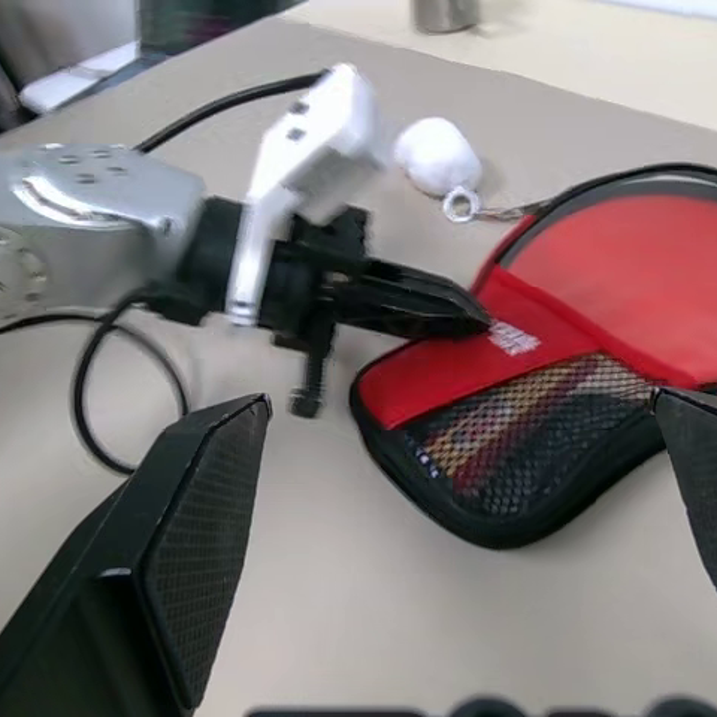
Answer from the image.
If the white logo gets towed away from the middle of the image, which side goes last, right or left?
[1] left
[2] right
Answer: [1] left
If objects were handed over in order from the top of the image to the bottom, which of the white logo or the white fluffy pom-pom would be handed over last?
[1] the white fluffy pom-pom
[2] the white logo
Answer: [2] the white logo
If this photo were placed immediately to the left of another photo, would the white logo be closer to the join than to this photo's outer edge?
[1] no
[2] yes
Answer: [2] yes
